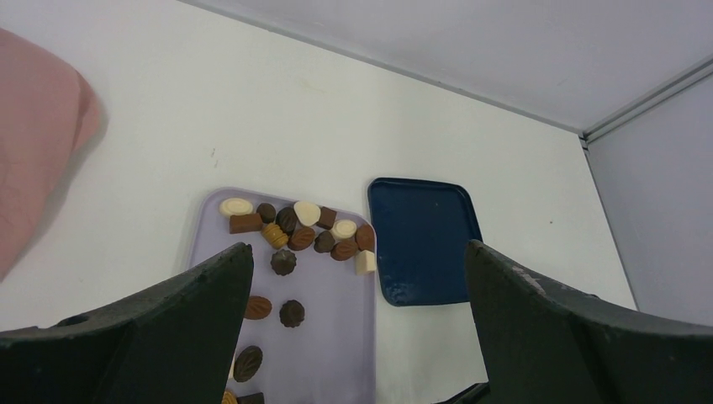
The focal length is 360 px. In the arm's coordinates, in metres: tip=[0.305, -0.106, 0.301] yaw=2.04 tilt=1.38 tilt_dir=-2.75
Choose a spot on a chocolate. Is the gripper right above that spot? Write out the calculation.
Chocolate: at (293, 310)
Going straight down, the gripper lands at: (247, 337)
Error right in the picture ≈ 0.044 m
Error up in the picture ≈ 0.028 m
Picture right, in the arm's axes = (cos(yaw), sin(yaw)) = (cos(2.04), sin(2.04)) = (-0.452, 0.892)
Picture up, in the arm's axes = (-sin(yaw), cos(yaw)) = (-0.892, -0.452)
Move = error right × picture right + error up × picture up = 0.044 × (-0.452, 0.892) + 0.028 × (-0.892, -0.452) = (-0.045, 0.027) m
Target = tip + move = (0.305, -0.106) + (-0.045, 0.027) = (0.260, -0.079) m
Length of the move = √((-0.045)² + 0.027²) = 0.052 m
Lined up (within 0.02 m)? 0.052 ≥ 0.02, so no
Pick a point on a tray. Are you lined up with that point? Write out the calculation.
Tray: at (424, 219)
Going straight down, the gripper lands at: (247, 337)
Error right in the picture ≈ 0.232 m
Error up in the picture ≈ 0.179 m
Picture right, in the arm's axes = (cos(yaw), sin(yaw)) = (cos(2.04), sin(2.04)) = (-0.452, 0.892)
Picture up, in the arm's axes = (-sin(yaw), cos(yaw)) = (-0.892, -0.452)
Move = error right × picture right + error up × picture up = 0.232 × (-0.452, 0.892) + 0.179 × (-0.892, -0.452) = (-0.265, 0.126) m
Target = tip + move = (0.305, -0.106) + (-0.265, 0.126) = (0.040, 0.020) m
Length of the move = √((-0.265)² + 0.126²) = 0.293 m
Lined up (within 0.02 m)? 0.293 ≥ 0.02, so no
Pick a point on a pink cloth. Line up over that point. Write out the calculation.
Pink cloth: at (48, 100)
Going straight down, the gripper lands at: (247, 337)
Error right in the picture ≈ -0.226 m
Error up in the picture ≈ 0.198 m
Picture right, in the arm's axes = (cos(yaw), sin(yaw)) = (cos(2.04), sin(2.04)) = (-0.452, 0.892)
Picture up, in the arm's axes = (-sin(yaw), cos(yaw)) = (-0.892, -0.452)
Move = error right × picture right + error up × picture up = -0.226 × (-0.452, 0.892) + 0.198 × (-0.892, -0.452) = (-0.074, -0.291) m
Target = tip + move = (0.305, -0.106) + (-0.074, -0.291) = (0.231, -0.397) m
Length of the move = √((-0.074)² + (-0.291)²) = 0.300 m
Lined up before the move (within 0.02 m)? 0.300 ≥ 0.02, so no
